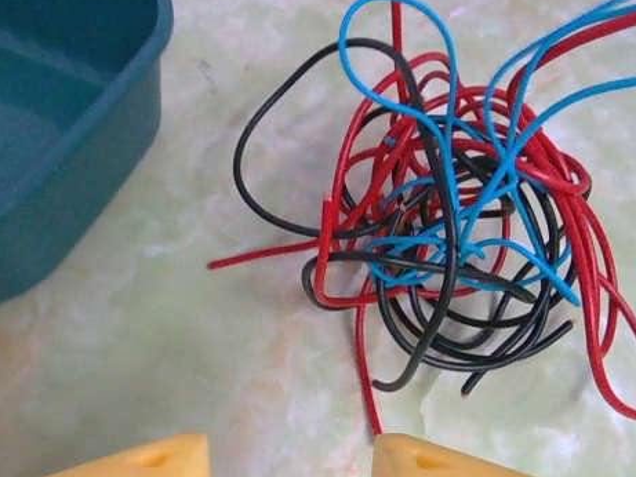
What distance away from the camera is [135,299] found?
8.41 inches

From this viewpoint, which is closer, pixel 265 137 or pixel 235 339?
pixel 235 339

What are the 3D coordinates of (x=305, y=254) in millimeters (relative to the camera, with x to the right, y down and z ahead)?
(-6, 7, 236)

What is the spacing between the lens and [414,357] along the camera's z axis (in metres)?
0.185

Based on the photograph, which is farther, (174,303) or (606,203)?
(606,203)

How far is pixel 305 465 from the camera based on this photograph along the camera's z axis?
7.45 inches

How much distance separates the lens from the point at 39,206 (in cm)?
16.6

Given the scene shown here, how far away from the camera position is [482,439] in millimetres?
204

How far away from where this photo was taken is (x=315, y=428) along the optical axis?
0.646 ft

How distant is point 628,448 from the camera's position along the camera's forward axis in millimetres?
209

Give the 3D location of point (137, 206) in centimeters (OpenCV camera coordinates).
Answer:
(-8.1, -1.4, 23.7)

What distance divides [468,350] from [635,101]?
0.198 m

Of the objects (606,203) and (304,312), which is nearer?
(304,312)

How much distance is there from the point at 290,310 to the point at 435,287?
6.3cm

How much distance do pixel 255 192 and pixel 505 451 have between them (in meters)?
0.148

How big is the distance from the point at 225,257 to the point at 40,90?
0.424ft

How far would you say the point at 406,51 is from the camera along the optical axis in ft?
1.040

